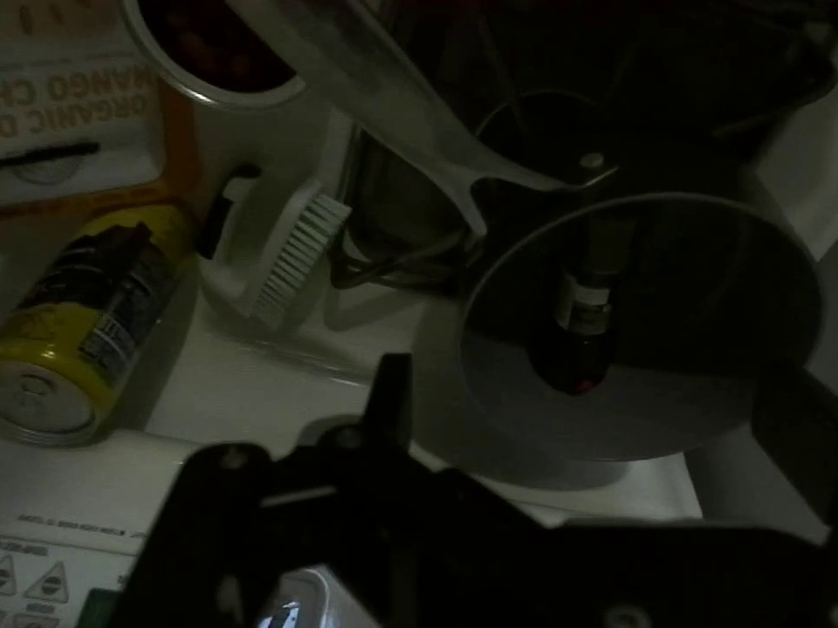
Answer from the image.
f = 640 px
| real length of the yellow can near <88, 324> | 14 centimeters |
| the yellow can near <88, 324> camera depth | 28 centimeters |
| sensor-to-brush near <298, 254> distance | 36 centimeters |
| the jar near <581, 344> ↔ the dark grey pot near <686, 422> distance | 8 centimeters |
